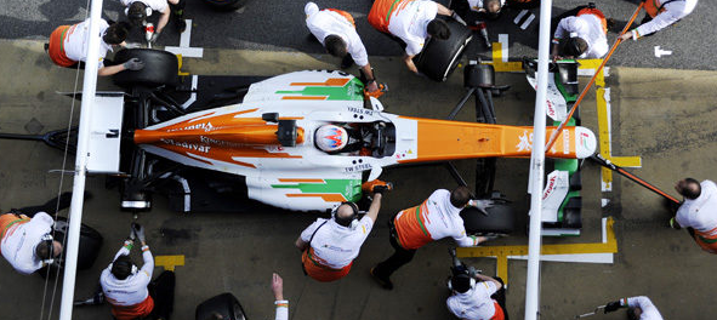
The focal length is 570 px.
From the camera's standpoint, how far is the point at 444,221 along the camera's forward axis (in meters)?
5.24

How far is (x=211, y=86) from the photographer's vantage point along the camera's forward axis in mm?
6245

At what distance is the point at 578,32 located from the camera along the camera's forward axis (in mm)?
5808

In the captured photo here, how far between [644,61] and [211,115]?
4.85 m

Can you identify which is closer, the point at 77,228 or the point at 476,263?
the point at 77,228

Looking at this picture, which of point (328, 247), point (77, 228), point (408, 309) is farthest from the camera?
point (408, 309)

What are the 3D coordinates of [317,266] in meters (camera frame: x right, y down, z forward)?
(-0.39, 1.01, 5.41)

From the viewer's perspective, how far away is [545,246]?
6.13m

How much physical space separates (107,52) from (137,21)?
1.00 metres

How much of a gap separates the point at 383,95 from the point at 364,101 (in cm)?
57

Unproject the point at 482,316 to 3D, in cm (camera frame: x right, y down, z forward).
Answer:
(116, 147, 526)

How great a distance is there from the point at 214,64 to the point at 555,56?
12.5ft

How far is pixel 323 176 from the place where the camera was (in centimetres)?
553

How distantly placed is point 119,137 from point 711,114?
6396 millimetres

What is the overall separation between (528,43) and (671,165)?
6.85 feet

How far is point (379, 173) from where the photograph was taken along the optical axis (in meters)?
5.55

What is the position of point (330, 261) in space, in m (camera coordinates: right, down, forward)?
(-0.26, 0.94, 5.28)

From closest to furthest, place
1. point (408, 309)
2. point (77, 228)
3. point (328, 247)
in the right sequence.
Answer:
point (77, 228), point (328, 247), point (408, 309)

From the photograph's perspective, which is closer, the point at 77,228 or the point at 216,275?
the point at 77,228

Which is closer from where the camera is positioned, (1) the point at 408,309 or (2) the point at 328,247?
(2) the point at 328,247

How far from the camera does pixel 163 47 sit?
258 inches

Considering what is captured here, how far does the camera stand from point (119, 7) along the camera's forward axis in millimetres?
6721

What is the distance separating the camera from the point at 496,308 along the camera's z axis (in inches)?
210
